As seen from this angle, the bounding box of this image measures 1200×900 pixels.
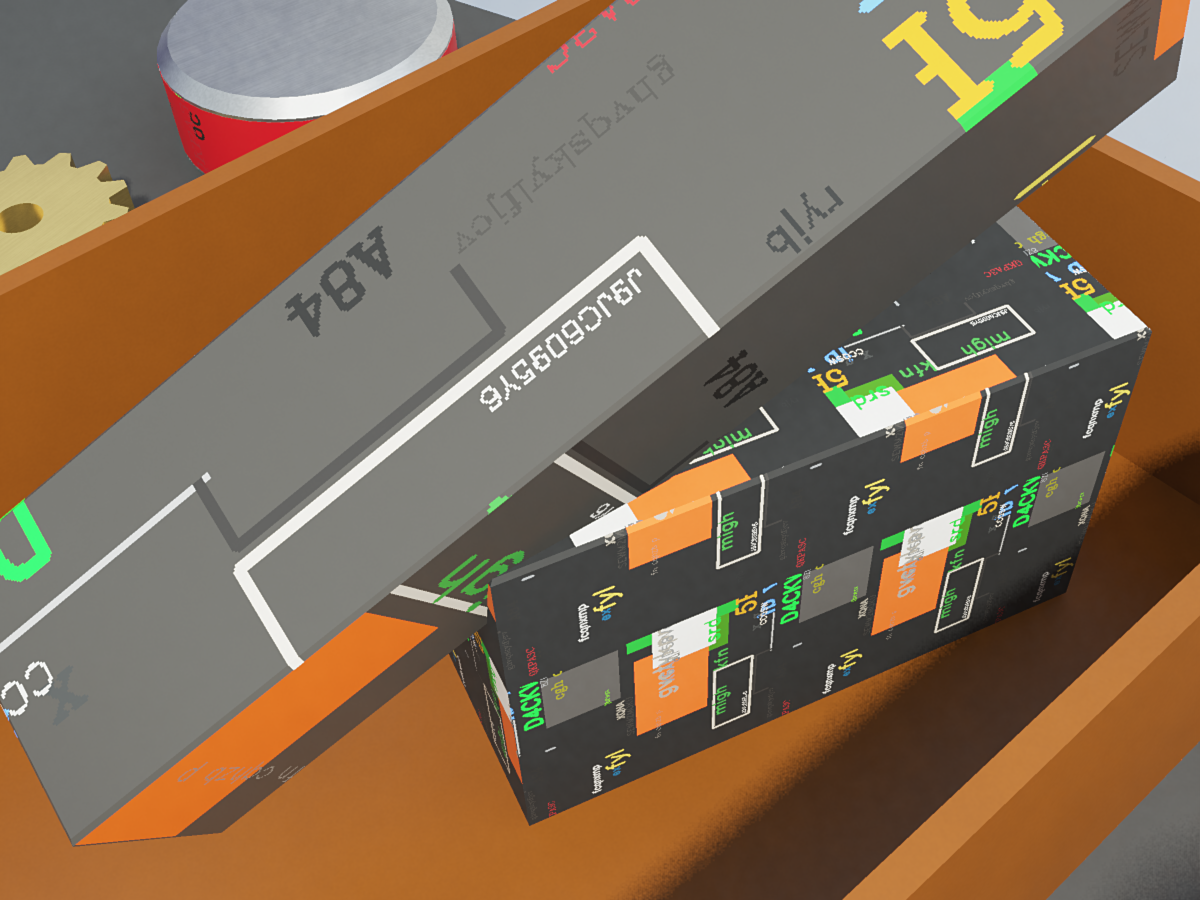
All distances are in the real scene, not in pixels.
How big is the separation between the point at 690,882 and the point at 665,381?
0.114m

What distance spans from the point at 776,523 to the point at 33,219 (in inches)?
9.52

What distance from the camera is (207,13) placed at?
41.5 cm

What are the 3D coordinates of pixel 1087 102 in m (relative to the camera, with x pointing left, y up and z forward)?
(-0.069, 0.049, 0.203)

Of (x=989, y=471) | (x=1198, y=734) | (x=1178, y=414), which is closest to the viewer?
(x=989, y=471)

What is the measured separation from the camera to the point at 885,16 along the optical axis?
0.626 feet

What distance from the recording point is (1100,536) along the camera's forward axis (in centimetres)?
31.4

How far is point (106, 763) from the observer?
0.203 meters

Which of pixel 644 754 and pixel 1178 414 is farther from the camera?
pixel 1178 414

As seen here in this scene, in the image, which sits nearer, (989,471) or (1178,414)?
(989,471)

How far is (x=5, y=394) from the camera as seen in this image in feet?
0.940

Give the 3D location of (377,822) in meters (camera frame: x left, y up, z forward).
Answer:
(0.043, -0.071, 0.275)

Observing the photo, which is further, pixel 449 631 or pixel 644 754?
pixel 644 754

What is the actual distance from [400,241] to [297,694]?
67 millimetres

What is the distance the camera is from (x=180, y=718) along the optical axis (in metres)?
0.201

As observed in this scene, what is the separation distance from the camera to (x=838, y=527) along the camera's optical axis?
247 mm

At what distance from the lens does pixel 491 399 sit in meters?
0.197

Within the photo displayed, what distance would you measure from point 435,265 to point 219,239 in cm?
11.4

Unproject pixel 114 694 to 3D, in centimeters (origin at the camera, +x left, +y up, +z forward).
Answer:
(6.9, -3.5, 20.5)

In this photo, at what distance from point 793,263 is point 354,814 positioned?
148 mm

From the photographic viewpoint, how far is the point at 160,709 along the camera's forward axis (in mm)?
203

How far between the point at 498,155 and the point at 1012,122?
71mm

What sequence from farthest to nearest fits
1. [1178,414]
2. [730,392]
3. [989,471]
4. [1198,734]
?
[1178,414], [1198,734], [989,471], [730,392]
